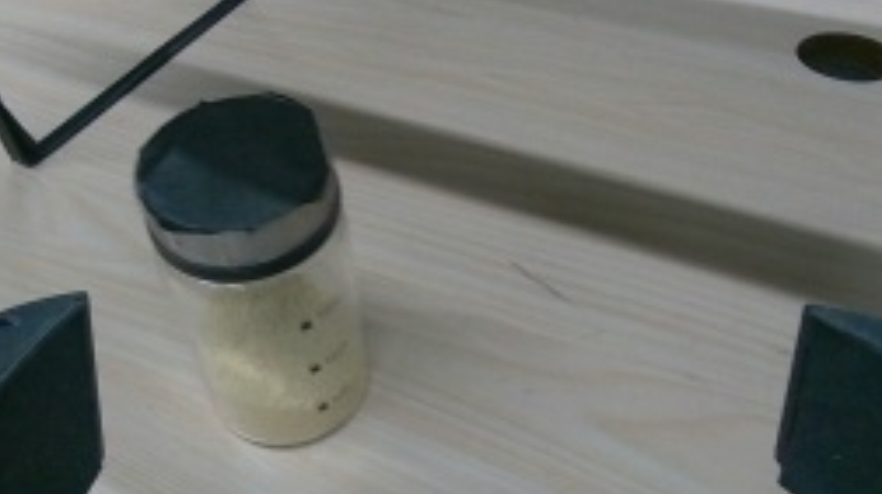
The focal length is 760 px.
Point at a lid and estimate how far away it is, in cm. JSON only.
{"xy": [236, 180], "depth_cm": 19.8}
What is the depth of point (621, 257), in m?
0.315
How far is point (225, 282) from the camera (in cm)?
20.3
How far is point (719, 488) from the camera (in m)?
0.243
